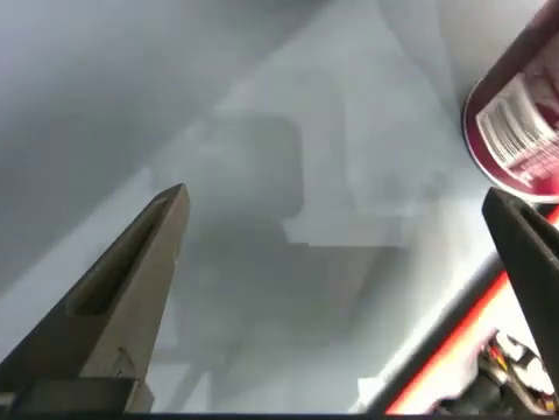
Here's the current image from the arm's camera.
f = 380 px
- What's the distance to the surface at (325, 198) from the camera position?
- 0.176 m
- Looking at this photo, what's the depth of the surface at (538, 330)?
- 0.093 m
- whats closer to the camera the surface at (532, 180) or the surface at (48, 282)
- the surface at (532, 180)
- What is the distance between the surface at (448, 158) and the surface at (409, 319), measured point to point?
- 0.078 m
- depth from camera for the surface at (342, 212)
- 0.173 m
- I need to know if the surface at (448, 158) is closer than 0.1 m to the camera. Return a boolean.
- false
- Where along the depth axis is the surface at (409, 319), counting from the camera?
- 0.157 m
